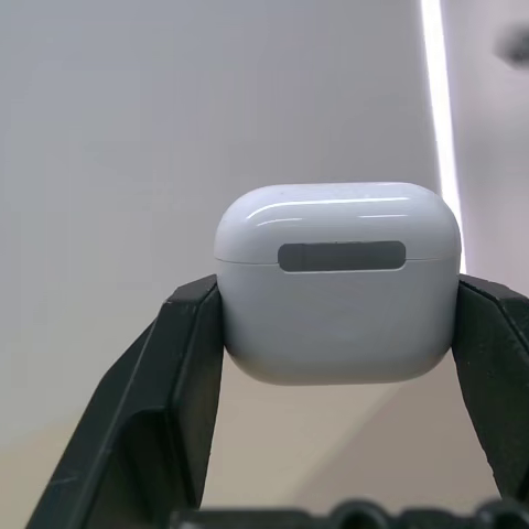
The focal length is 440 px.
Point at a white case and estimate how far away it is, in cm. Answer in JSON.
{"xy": [319, 322], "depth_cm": 8.6}
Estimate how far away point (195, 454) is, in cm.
6.9
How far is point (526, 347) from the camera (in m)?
0.066
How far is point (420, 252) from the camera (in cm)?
8.2
